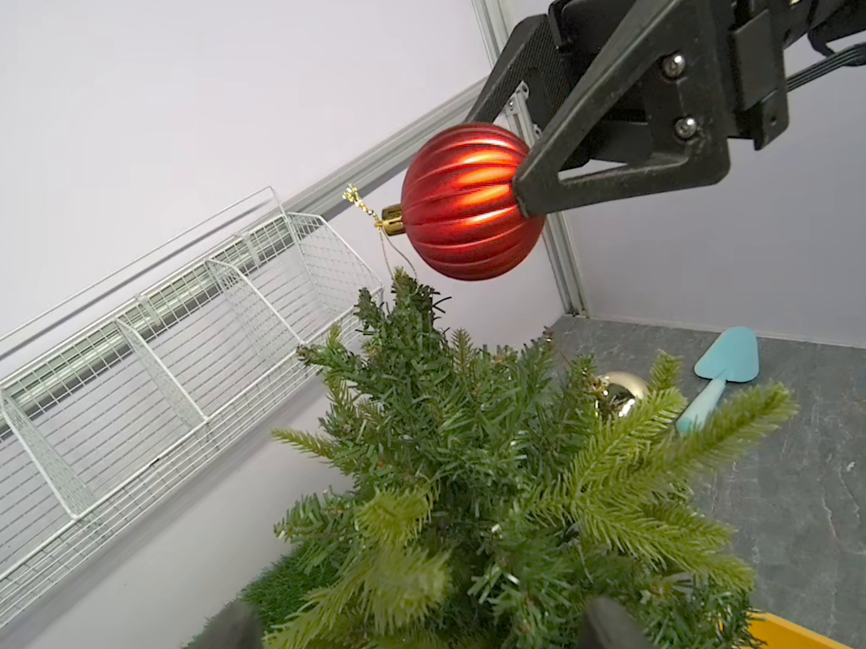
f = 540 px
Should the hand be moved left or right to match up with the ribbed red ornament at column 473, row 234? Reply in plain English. To bring the tool in line with the ribbed red ornament at column 473, row 234, nudge it right.
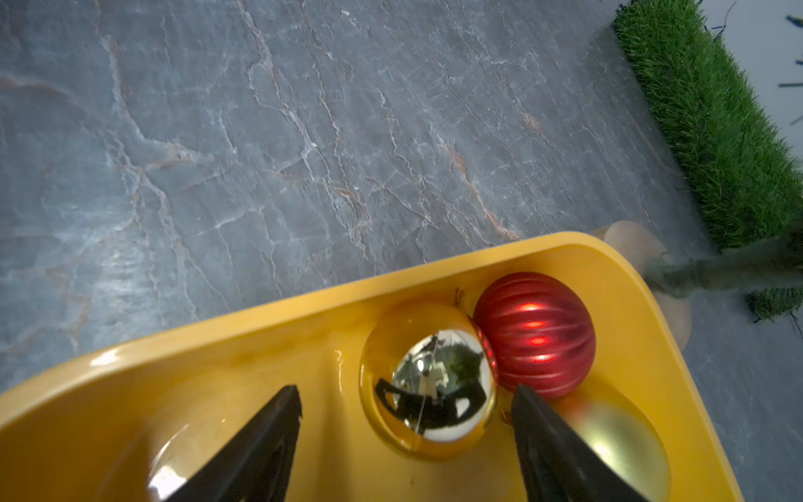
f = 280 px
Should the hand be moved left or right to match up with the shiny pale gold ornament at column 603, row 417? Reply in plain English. To bring the tool in line with the shiny pale gold ornament at column 603, row 417, nudge it right.
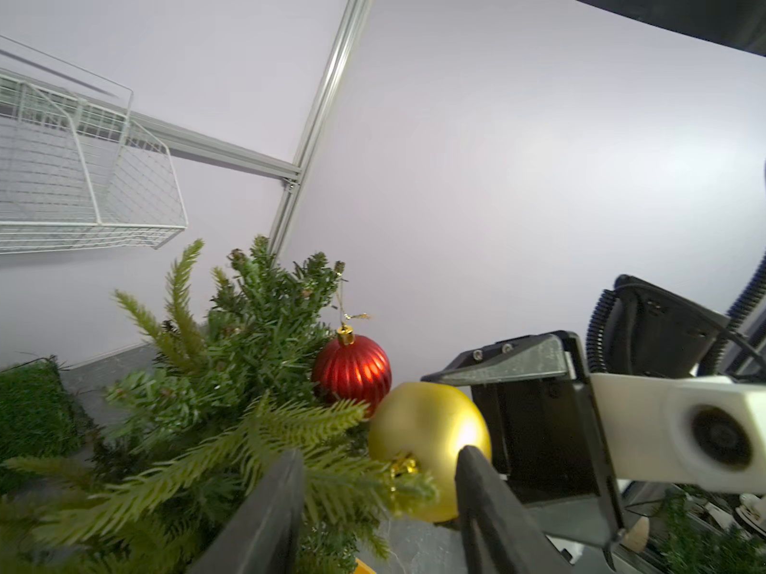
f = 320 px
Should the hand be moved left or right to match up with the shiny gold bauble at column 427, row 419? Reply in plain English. To bring the tool in line with the shiny gold bauble at column 427, row 419, nudge it right.
